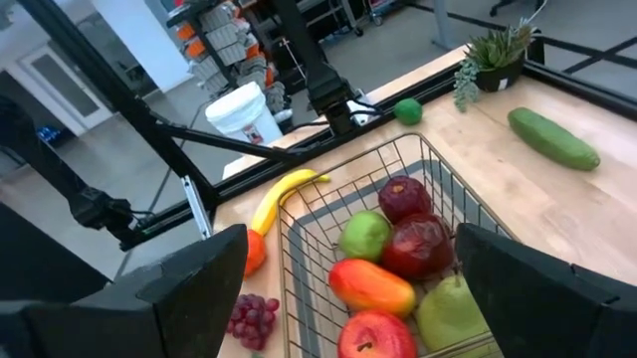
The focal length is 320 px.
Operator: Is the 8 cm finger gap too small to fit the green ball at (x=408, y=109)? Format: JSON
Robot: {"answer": false}
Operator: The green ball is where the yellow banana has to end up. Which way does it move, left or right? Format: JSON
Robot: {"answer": "right"}
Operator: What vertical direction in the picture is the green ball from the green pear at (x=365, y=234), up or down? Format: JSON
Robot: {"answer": "up"}
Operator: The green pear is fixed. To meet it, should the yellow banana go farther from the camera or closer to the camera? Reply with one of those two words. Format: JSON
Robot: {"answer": "closer"}
